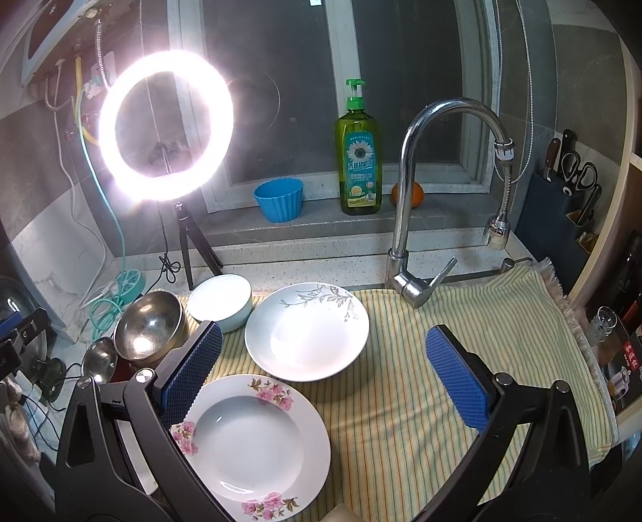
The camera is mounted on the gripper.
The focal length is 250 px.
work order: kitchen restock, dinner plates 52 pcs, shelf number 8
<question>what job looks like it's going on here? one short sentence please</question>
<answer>it looks like dishes are being handled or set out on a striped cloth by the sink.</answer>
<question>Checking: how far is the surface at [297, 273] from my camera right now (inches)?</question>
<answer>21.1 inches</answer>
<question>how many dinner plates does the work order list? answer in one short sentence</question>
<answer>the work order lists 52 pcs of dinner plates.</answer>
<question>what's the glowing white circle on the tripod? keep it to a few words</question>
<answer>a ring light</answer>
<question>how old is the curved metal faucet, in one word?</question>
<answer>unknown</answer>
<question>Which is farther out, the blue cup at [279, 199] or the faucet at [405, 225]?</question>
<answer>the blue cup</answer>
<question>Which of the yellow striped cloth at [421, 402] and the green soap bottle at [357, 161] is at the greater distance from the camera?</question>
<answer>the green soap bottle</answer>
